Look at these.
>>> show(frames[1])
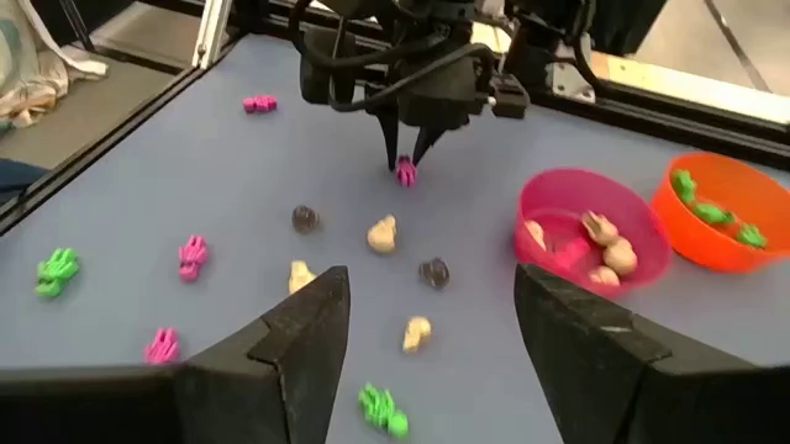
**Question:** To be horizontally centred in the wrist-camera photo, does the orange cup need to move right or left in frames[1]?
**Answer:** left

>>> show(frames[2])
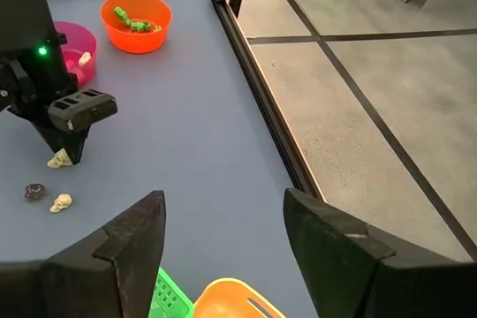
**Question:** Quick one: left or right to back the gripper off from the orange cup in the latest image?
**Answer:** right

